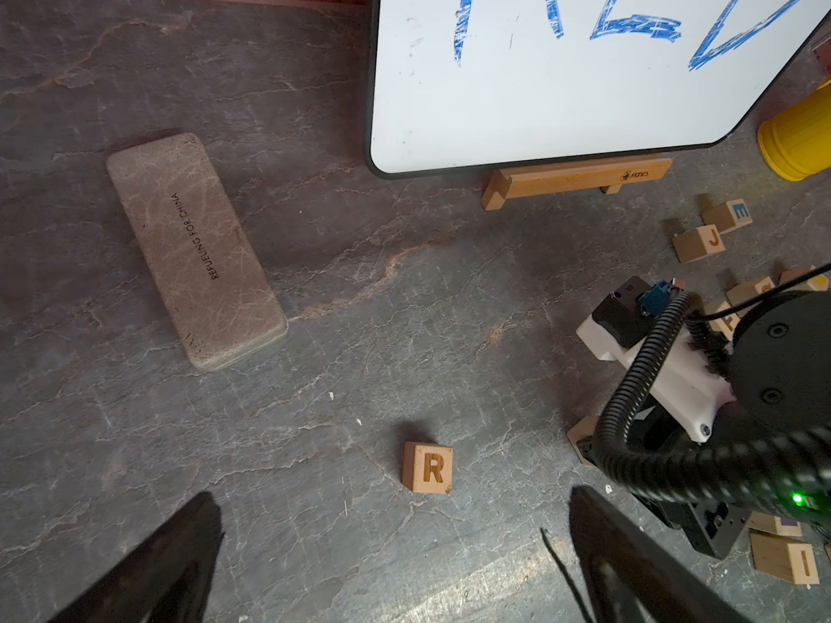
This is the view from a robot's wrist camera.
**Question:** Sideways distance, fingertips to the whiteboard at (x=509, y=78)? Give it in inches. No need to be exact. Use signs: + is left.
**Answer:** -3

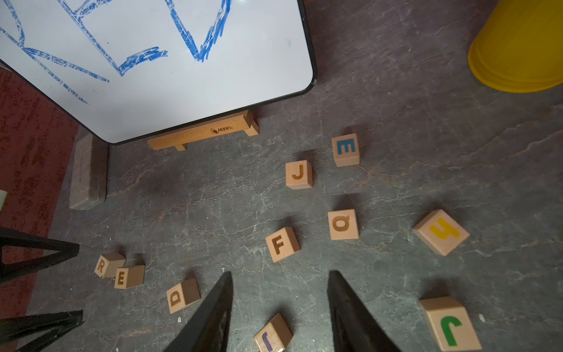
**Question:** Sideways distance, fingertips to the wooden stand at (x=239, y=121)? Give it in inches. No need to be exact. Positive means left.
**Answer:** +2

